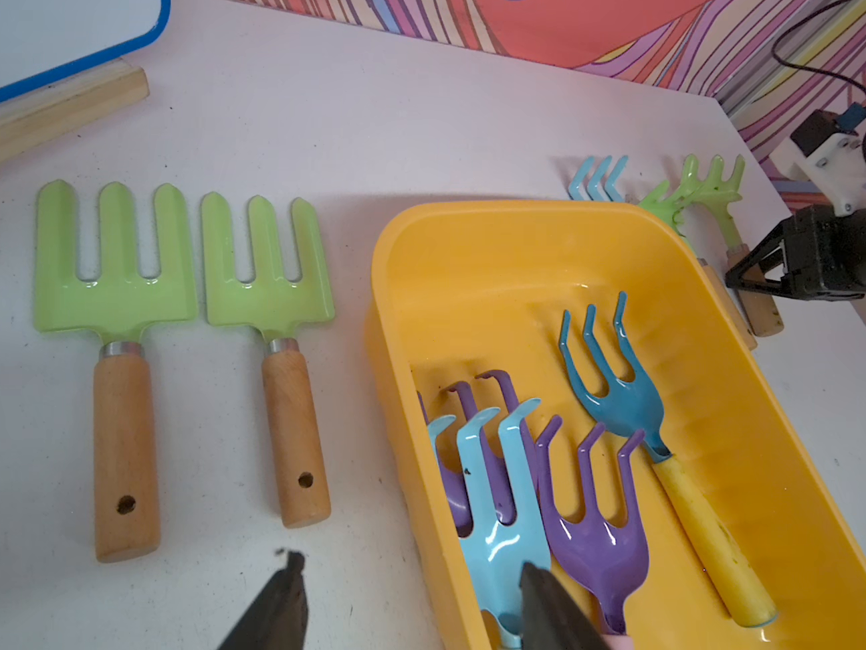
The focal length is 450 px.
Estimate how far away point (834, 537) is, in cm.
25.8
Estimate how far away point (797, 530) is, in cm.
27.3
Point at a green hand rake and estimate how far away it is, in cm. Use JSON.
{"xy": [120, 304], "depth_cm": 22.4}
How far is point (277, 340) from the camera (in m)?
0.235
